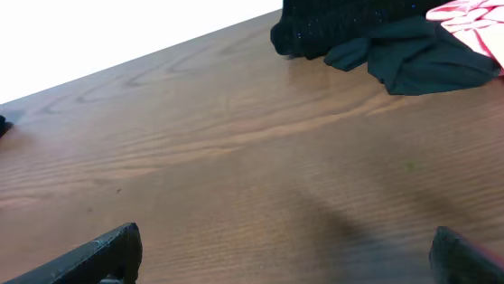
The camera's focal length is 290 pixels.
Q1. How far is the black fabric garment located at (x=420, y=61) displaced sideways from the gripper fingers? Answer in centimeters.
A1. 14.6 right

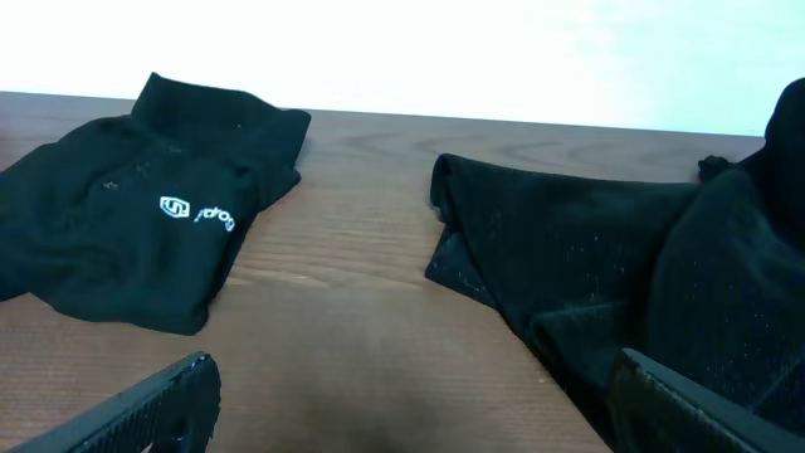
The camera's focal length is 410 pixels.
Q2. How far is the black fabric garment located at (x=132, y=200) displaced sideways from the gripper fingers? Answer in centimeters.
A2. 21.9 left

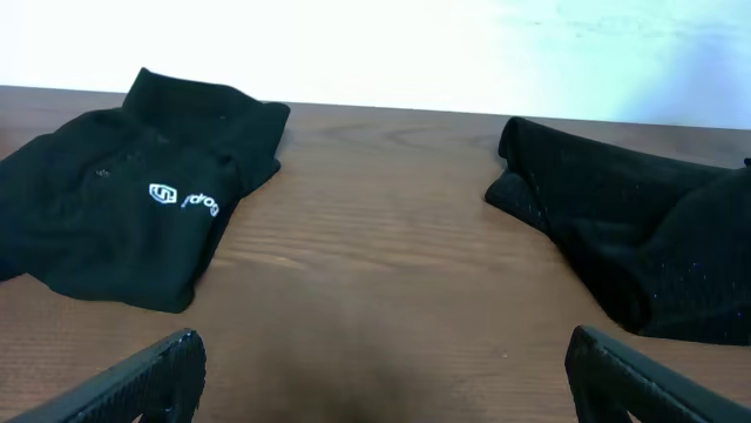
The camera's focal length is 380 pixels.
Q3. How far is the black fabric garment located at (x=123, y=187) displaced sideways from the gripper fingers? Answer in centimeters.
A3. 21.9 left

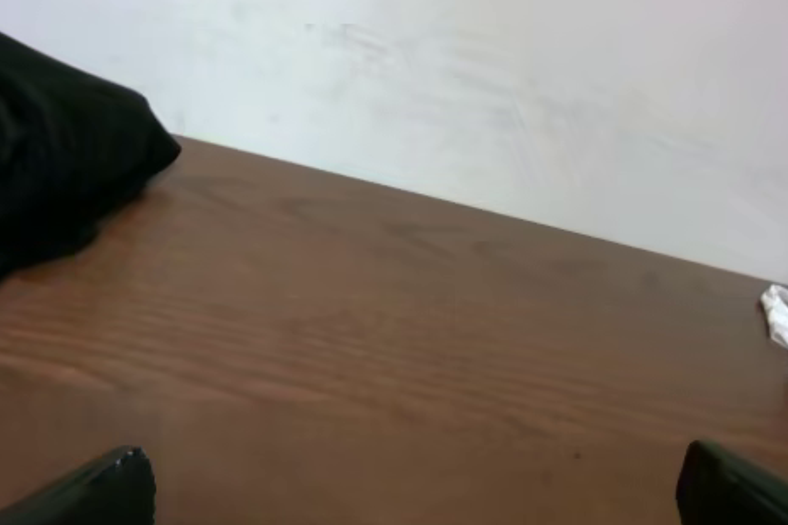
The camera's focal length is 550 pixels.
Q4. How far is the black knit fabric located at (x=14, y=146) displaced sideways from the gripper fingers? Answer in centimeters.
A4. 19.8 left

